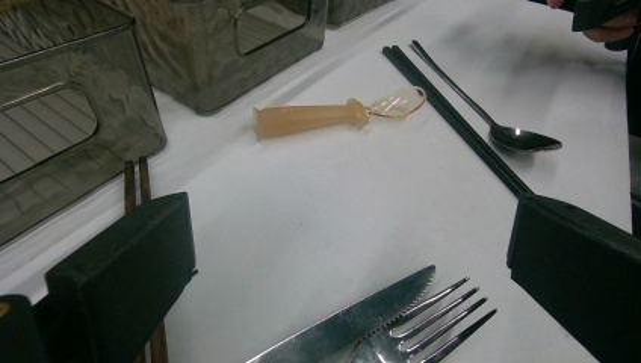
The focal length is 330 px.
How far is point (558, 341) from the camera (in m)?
0.152
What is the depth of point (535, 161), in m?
0.235
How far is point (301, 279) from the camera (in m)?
0.158
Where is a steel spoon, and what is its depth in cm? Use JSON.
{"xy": [522, 139], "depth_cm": 23.2}
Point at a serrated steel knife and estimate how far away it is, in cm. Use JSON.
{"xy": [345, 327], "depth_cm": 14.1}
